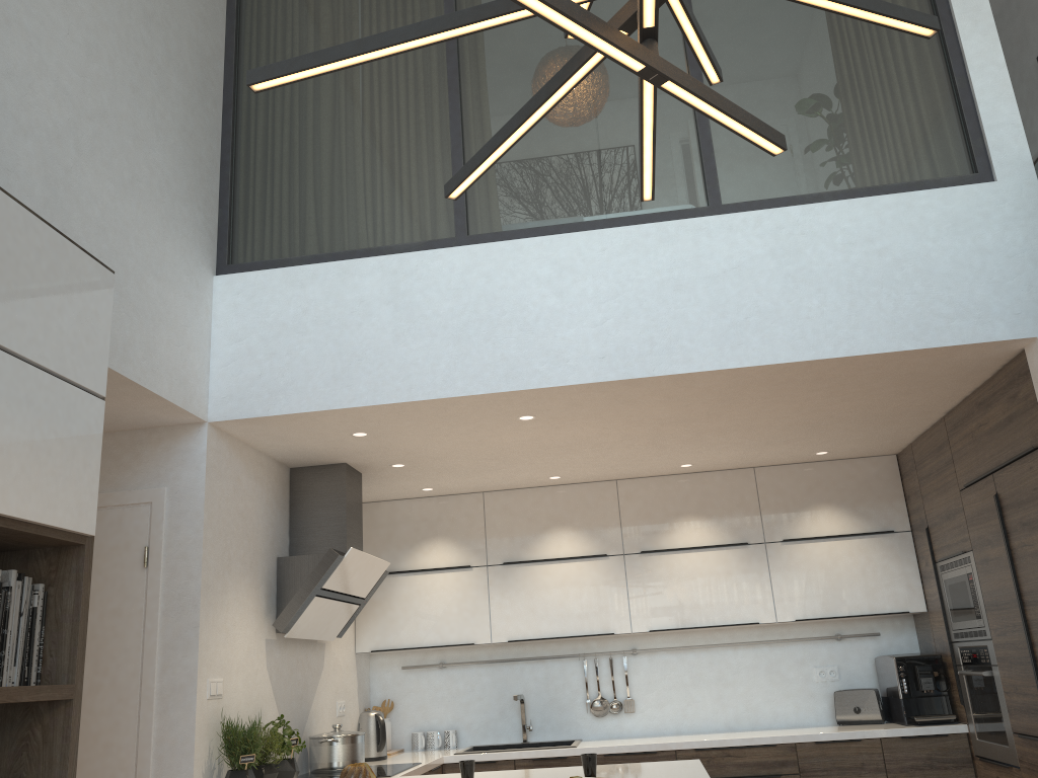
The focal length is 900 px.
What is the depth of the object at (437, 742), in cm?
563.8
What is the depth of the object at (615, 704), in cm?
563.1
